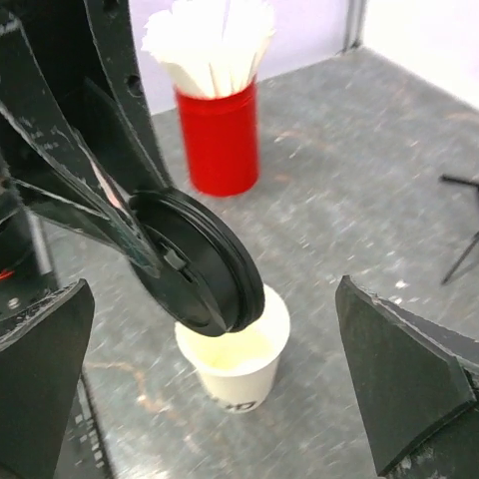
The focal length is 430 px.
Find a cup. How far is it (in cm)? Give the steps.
Position in the image: (234, 359)
Edge pixels: (197, 374), (288, 335)
Apparent span = √((288 - 197)² + (374 - 335)²) = 99 px
True span ≈ 7.6 cm
Depth = focal length · true span / apparent span = 430 · 7.6 / 99 = 33.0 cm
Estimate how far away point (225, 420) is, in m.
0.400
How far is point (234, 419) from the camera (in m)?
0.400
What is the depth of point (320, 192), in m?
0.601
